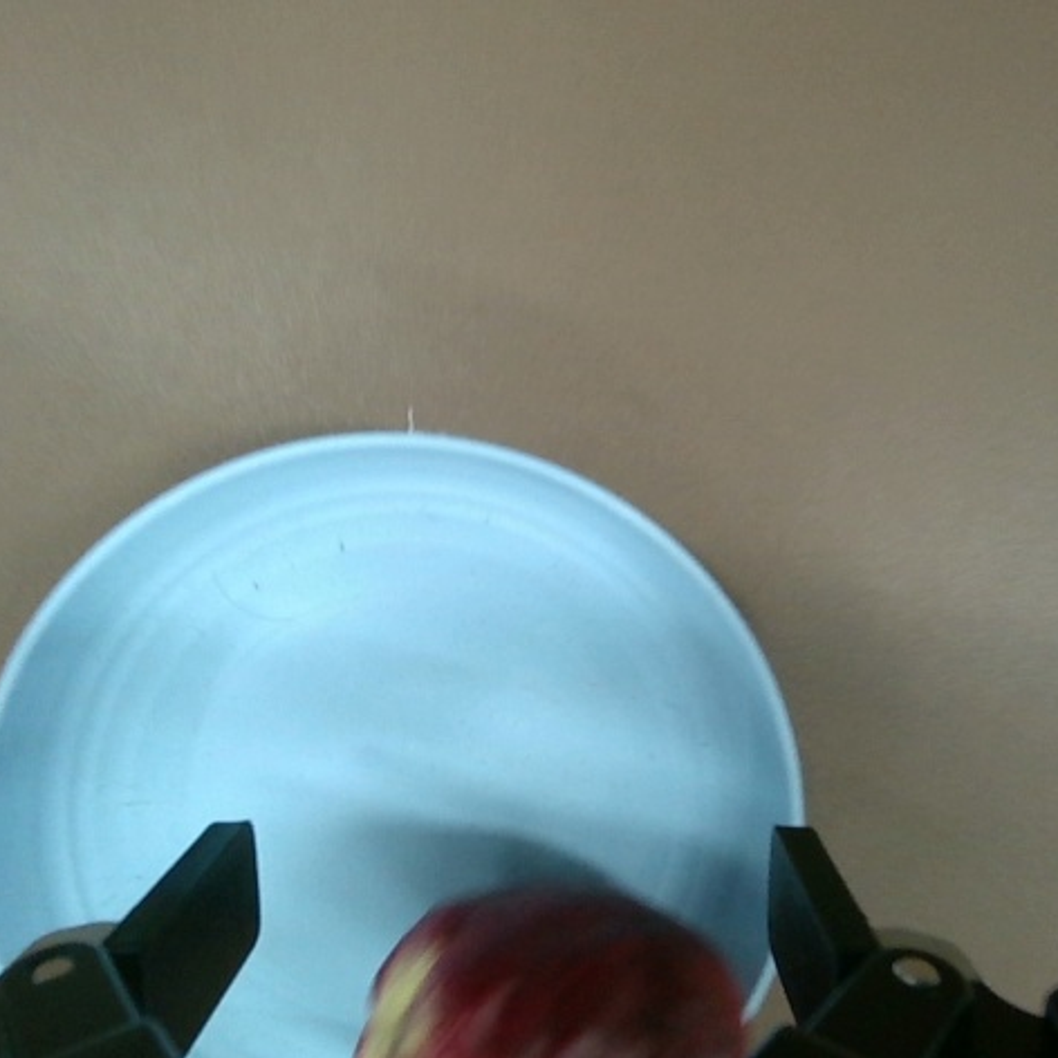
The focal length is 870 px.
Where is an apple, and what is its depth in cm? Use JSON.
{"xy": [550, 989], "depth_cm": 18.0}
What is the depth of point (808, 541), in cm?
23.6
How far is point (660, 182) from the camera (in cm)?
22.4
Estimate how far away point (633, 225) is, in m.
0.22
